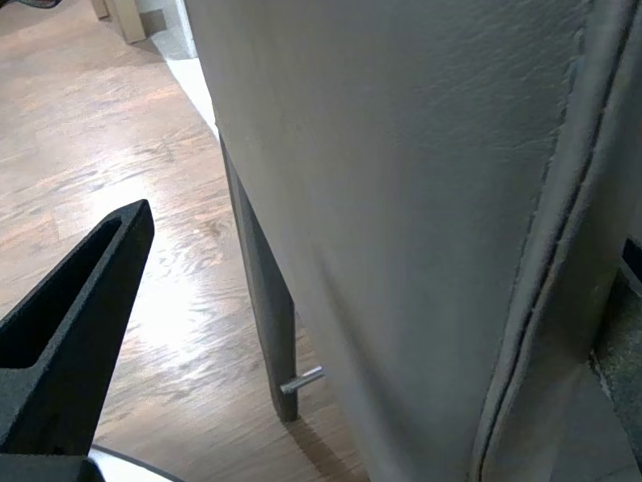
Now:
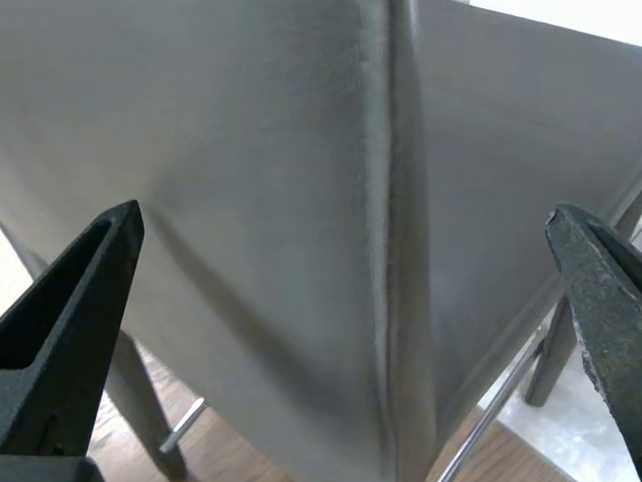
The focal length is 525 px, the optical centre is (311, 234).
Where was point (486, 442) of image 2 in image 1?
out of view
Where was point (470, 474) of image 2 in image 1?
out of view
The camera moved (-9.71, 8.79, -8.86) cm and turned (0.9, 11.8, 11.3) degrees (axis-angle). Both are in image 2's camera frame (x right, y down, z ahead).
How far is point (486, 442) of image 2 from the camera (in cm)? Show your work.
Match in image 1: out of view, so can't triangulate
Depth ≈ 75.3 cm
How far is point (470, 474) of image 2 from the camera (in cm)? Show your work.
Match in image 1: out of view, so can't triangulate
Depth ≈ 72.6 cm
